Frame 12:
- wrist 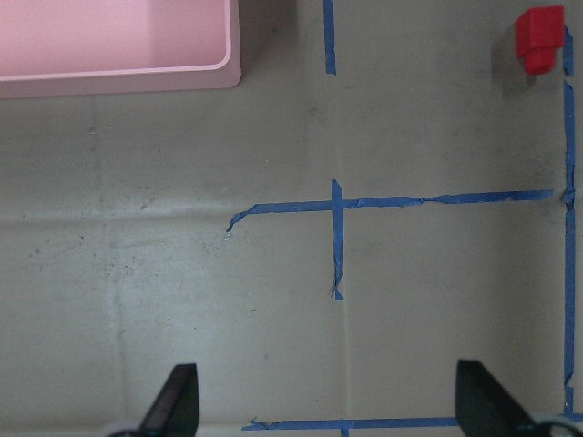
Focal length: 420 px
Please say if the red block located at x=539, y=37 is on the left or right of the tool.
right
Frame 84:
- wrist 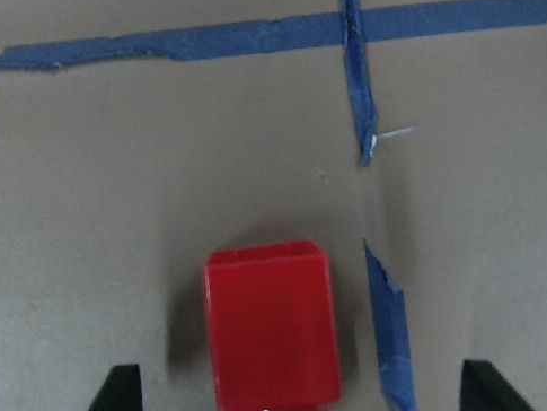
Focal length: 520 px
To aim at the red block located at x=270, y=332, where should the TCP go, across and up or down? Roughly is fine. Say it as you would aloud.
left nine millimetres, up twenty-five millimetres
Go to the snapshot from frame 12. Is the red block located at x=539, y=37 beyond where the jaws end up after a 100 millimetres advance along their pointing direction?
yes
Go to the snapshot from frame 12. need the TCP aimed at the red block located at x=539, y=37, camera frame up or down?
up
